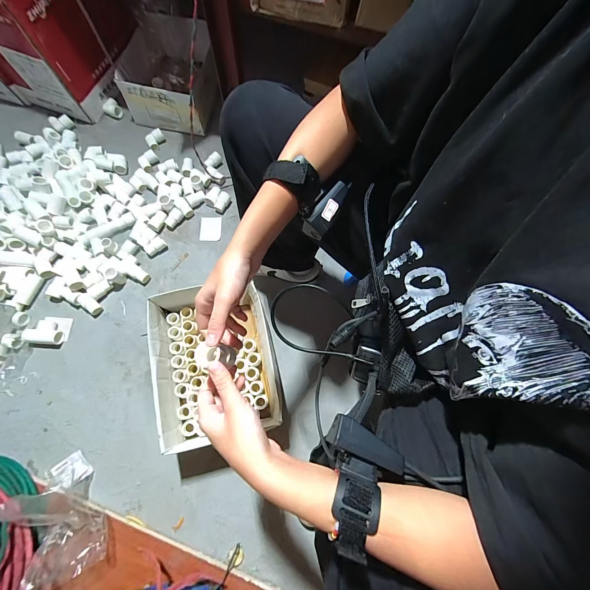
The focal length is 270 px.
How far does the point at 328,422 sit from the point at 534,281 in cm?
52.7

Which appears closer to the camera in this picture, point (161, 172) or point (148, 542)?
point (148, 542)

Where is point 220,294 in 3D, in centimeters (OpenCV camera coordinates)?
(-7.6, -0.1, 27.6)

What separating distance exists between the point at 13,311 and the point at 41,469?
0.334m

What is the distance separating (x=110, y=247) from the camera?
0.668 meters

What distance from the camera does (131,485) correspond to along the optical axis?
56.0cm

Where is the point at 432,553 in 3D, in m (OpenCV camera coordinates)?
(0.099, 0.186, 0.196)

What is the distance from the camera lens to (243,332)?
34.0cm

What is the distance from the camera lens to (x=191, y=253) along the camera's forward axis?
0.715 m

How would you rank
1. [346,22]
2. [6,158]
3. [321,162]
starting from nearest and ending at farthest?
[321,162]
[346,22]
[6,158]

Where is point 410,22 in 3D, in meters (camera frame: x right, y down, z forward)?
(0.094, -0.223, 0.223)

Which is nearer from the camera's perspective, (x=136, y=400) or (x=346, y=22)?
(x=346, y=22)

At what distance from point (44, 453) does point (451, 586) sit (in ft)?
2.427

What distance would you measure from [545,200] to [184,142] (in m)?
0.889

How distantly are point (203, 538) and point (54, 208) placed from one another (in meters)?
0.795

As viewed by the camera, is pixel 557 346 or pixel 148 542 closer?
pixel 557 346

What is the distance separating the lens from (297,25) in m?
0.468

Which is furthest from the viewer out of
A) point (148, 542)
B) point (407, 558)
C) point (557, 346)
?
point (148, 542)

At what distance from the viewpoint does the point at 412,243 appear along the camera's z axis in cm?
26.9

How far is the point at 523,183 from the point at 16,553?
0.856 meters

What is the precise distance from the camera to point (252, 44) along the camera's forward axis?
526 mm

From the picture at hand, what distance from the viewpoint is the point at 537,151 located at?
170 mm

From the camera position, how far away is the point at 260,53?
55.5cm
